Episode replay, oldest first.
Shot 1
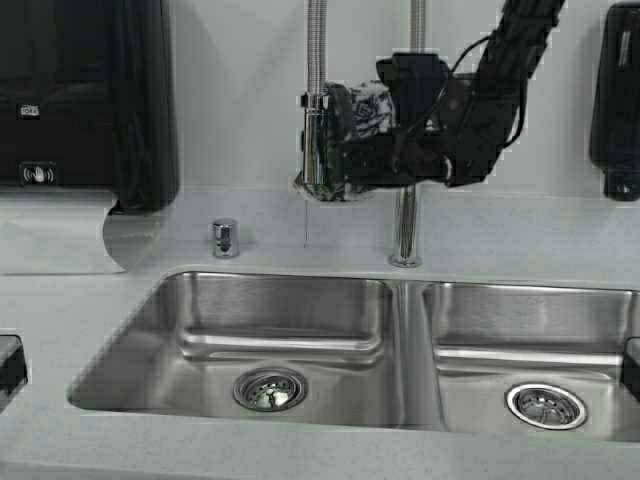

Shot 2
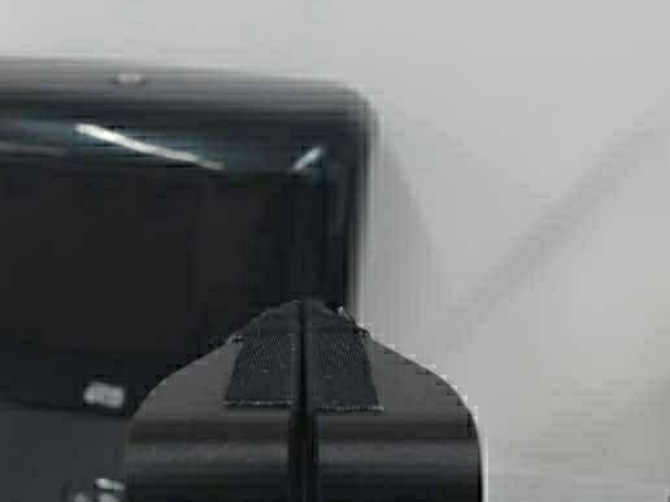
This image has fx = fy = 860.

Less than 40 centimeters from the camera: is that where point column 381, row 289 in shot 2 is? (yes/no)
no

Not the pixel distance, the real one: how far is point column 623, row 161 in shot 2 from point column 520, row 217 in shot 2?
8.9 centimeters

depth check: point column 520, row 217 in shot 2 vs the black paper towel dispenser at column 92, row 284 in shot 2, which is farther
point column 520, row 217 in shot 2

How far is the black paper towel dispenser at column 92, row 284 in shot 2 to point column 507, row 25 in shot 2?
35.3 centimeters

